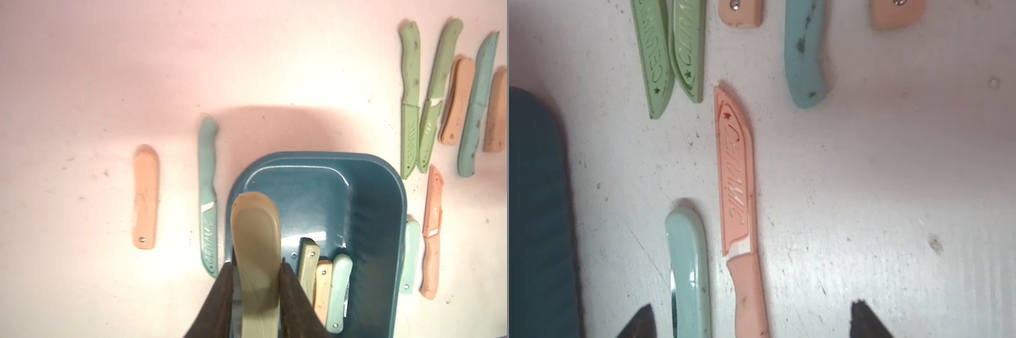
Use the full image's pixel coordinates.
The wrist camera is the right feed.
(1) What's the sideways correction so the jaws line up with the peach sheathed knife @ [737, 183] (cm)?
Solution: left 1.4
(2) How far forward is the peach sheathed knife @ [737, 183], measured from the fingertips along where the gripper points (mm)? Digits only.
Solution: 92
